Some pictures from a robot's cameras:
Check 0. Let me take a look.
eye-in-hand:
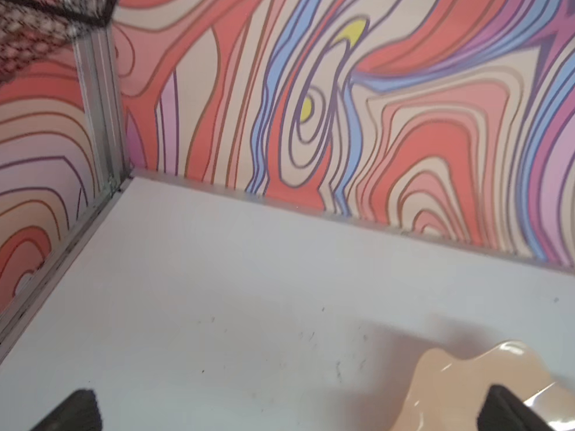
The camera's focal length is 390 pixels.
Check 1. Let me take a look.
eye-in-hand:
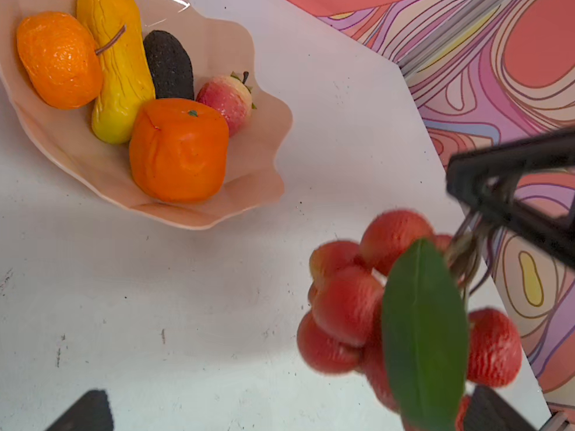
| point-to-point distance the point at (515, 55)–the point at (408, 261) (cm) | 80.3 |
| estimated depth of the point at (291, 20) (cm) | 63.7 |
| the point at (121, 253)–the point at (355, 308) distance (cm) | 18.5 |
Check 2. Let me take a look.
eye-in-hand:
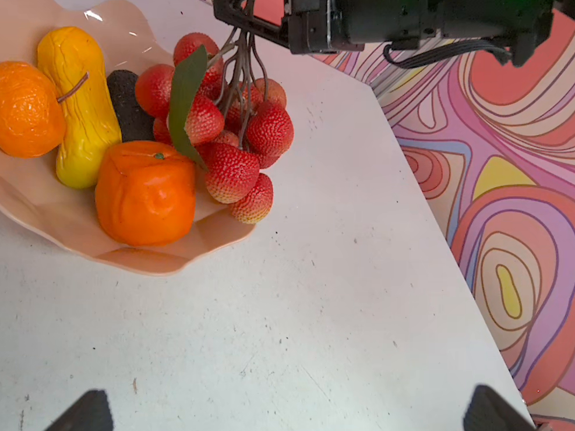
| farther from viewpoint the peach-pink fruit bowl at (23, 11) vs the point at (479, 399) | peach-pink fruit bowl at (23, 11) |
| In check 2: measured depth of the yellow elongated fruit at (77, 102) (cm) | 28.7 |
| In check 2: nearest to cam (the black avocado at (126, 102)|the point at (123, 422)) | point at (123, 422) |
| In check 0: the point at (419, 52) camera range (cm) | 45.6 |
